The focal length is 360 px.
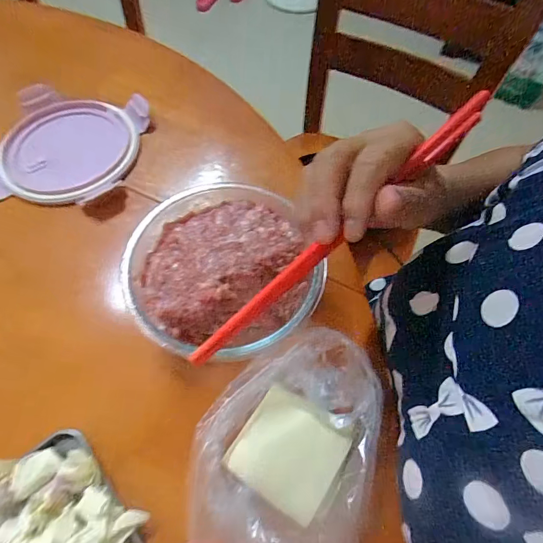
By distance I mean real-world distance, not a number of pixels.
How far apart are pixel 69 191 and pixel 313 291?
1.023 ft

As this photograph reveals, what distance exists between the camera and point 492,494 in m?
0.20

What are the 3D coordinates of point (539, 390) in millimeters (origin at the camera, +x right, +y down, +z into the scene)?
(148, 66, 199)

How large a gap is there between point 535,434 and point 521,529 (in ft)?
0.15

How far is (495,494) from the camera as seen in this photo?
19.4 cm

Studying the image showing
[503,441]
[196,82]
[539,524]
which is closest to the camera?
[539,524]

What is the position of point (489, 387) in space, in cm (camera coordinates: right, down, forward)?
(13.2, 7.0, 21.8)

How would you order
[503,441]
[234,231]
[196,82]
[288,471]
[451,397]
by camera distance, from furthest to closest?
[196,82], [234,231], [288,471], [451,397], [503,441]

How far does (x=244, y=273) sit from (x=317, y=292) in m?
0.06

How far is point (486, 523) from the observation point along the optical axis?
0.19 meters

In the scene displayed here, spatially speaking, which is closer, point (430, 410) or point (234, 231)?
point (430, 410)

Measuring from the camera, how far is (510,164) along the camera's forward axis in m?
0.35

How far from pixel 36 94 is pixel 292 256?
42.4 cm

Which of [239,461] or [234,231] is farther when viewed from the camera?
[234,231]

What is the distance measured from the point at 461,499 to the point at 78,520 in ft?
0.85

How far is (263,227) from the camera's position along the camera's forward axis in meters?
0.33

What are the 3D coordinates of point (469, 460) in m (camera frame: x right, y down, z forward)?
(0.115, 0.110, 0.210)

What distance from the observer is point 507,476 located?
19.3 centimetres

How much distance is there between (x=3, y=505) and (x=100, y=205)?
282 mm

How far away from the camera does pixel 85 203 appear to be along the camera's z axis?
0.40m

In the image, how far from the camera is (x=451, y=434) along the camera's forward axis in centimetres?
22.5

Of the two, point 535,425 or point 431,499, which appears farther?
point 431,499

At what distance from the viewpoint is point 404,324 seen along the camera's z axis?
0.28 meters
